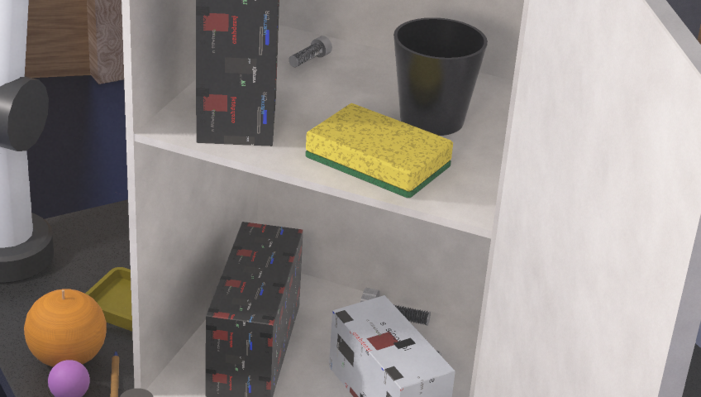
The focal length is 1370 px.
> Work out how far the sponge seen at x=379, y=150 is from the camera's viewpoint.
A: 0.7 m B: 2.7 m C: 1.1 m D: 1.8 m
C
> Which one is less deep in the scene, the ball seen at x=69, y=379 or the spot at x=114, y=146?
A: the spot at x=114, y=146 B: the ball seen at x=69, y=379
B
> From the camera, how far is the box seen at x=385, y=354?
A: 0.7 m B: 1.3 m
B
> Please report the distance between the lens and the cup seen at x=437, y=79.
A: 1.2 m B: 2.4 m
A
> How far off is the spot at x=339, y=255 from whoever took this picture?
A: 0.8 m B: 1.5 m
B
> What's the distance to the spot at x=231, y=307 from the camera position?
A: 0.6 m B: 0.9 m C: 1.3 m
C
